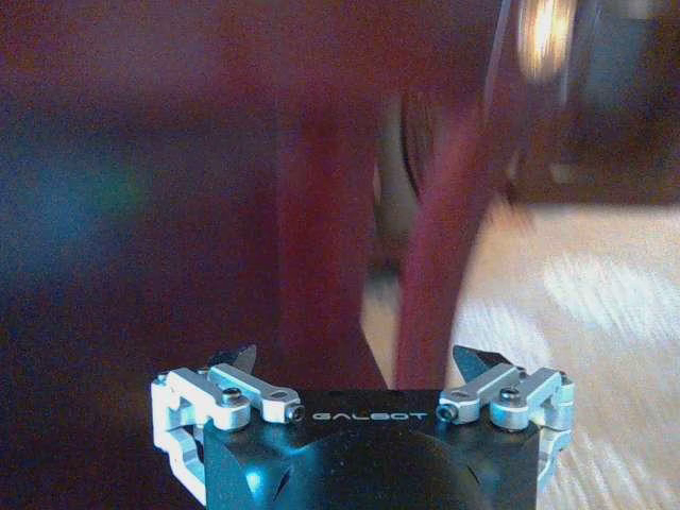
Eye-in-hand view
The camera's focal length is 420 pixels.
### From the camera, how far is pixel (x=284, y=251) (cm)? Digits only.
79.9

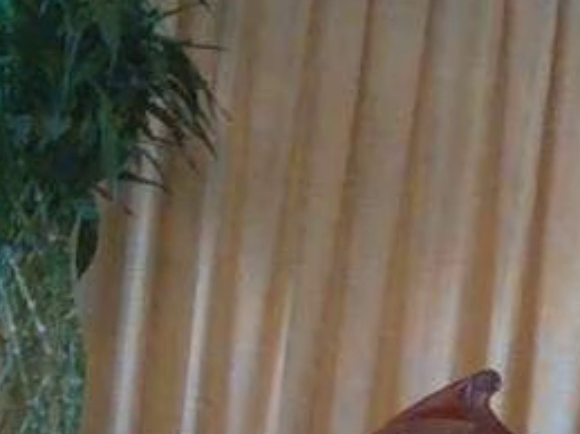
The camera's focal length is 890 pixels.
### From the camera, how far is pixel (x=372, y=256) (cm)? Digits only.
251.0

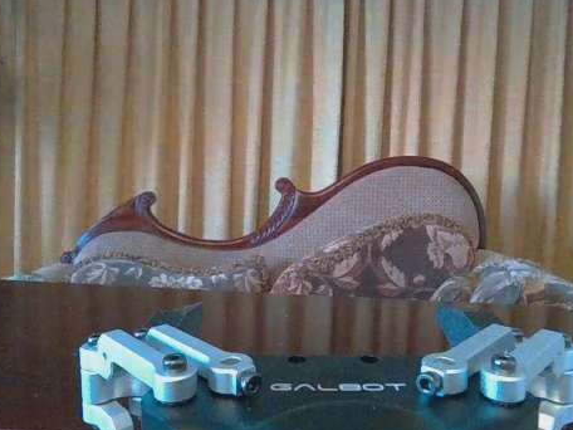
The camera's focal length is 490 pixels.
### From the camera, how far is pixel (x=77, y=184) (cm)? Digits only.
256.9

